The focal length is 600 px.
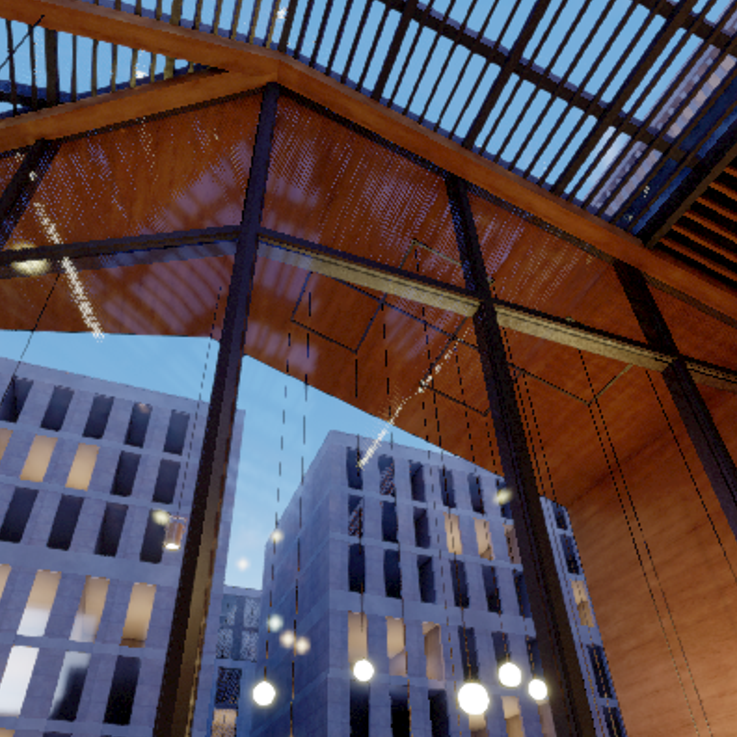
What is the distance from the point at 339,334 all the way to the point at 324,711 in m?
22.8

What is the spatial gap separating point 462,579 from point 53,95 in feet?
110

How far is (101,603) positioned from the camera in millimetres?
26803

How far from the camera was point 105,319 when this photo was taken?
8212 mm

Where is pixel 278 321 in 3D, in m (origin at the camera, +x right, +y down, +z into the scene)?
(-1.32, -0.64, 8.60)

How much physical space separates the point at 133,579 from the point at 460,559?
689 inches

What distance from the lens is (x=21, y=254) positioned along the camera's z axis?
458cm

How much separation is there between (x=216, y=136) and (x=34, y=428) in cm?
2652

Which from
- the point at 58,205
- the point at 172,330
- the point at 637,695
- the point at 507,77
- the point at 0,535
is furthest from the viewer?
the point at 0,535

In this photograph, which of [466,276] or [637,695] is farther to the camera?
[637,695]

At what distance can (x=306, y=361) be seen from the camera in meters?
8.96

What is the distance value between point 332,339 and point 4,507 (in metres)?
23.7

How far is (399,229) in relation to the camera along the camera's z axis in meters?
7.30

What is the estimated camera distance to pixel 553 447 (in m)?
8.86

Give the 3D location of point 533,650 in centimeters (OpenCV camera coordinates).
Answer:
(892, 1541, 3140)

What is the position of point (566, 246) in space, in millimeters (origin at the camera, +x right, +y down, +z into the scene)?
(2177, -1308, 6955)

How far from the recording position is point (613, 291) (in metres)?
7.15

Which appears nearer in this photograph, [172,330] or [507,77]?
[507,77]

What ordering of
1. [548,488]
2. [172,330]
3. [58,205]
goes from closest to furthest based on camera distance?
[58,205]
[172,330]
[548,488]

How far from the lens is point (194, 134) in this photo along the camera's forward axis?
6.72 meters

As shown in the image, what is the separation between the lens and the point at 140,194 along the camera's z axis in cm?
703

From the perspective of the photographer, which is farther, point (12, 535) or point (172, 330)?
point (12, 535)

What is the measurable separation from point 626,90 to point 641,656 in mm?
6484
